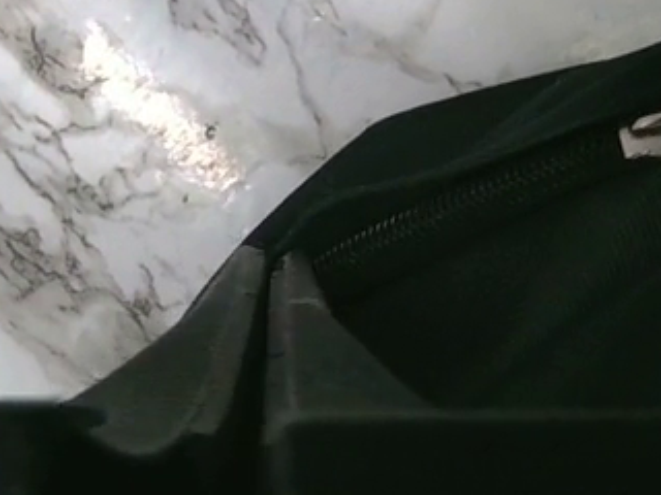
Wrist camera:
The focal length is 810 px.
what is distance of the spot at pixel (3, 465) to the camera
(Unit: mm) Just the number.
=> 33
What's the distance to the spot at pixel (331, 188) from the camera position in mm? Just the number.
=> 215
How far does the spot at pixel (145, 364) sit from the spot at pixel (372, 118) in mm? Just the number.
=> 141
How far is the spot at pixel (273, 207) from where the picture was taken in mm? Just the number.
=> 225
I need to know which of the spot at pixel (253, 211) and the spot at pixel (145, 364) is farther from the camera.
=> spot at pixel (253, 211)
